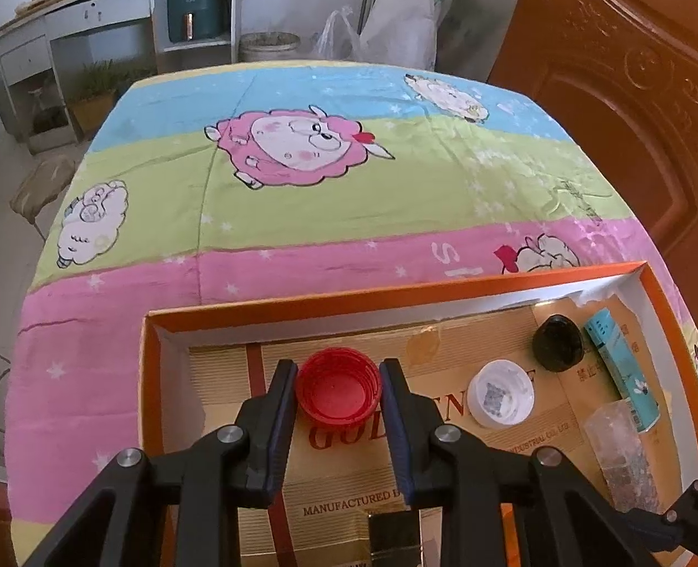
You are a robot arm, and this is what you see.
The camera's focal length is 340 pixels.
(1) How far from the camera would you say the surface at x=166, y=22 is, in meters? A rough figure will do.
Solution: 0.93 m
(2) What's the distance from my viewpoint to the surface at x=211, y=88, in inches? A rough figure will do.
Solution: 11 in
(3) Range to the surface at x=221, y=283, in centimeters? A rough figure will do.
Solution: 16 cm
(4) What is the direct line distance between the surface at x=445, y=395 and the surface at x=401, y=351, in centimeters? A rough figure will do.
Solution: 3 cm
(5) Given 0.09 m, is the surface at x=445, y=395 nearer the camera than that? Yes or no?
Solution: No
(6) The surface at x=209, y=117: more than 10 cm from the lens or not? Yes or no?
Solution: Yes
